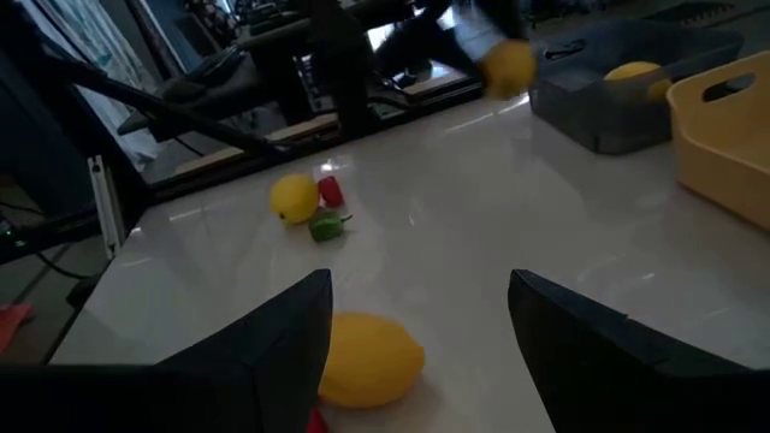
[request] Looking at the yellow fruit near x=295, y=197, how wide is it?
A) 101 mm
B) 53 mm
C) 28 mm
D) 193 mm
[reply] B) 53 mm
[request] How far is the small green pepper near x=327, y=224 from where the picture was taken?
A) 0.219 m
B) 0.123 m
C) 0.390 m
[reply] C) 0.390 m
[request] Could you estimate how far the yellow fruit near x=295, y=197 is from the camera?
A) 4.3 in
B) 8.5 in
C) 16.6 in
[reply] C) 16.6 in
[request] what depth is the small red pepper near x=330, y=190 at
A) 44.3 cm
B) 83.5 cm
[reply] A) 44.3 cm
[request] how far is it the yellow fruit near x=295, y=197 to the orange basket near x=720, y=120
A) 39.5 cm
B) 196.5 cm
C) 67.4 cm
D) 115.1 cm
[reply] A) 39.5 cm
